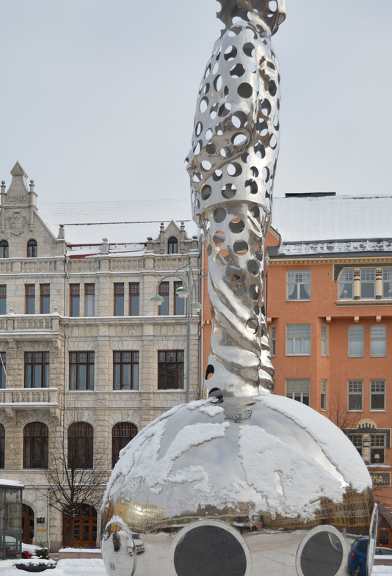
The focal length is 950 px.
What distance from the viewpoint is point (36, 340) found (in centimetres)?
4851

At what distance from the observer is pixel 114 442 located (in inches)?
1890

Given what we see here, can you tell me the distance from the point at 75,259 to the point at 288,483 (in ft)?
134

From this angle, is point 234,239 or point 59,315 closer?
point 234,239

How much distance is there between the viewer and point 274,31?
11.7m

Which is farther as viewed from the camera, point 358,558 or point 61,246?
point 61,246

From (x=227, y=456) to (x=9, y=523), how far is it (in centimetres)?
2821

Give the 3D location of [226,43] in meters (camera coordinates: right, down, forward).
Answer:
(0.35, -2.78, 10.94)

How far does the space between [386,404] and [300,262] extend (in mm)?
8112

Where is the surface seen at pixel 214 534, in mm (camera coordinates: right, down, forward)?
(171, 2251, 8648)

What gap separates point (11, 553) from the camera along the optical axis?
35.8 meters

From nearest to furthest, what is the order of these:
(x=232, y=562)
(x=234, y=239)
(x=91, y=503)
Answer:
1. (x=232, y=562)
2. (x=234, y=239)
3. (x=91, y=503)

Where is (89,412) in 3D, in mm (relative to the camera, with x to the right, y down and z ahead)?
(-5418, 6294, 48118)

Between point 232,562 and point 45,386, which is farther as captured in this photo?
point 45,386

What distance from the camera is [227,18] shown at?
11.4 meters

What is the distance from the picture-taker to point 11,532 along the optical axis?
35.4 m

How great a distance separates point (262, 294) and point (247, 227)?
0.77 metres

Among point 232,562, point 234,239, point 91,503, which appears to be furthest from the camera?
point 91,503

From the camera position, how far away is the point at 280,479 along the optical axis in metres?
8.87

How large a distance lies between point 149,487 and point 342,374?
3909 centimetres

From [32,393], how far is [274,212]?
15577 mm

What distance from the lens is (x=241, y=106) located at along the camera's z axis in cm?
1067

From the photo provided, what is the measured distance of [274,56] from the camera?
11.2 metres
